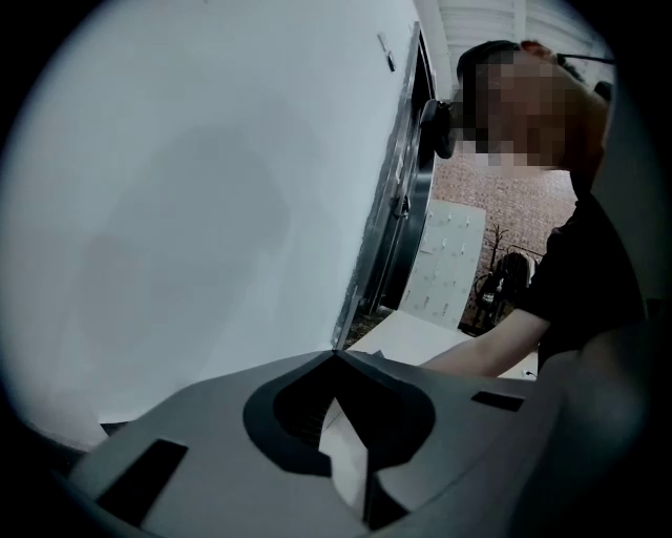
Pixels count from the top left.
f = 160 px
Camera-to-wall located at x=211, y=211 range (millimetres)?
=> Approximately 153 mm.
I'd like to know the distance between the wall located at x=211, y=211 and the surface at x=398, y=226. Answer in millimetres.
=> It's about 1392 mm.
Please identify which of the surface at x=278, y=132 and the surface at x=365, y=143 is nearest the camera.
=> Should be the surface at x=278, y=132.
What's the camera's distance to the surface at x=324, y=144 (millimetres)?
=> 264 mm or so.
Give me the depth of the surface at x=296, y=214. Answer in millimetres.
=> The camera is 265 mm from the surface at x=296, y=214.
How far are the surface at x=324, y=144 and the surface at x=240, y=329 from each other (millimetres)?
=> ~367 mm
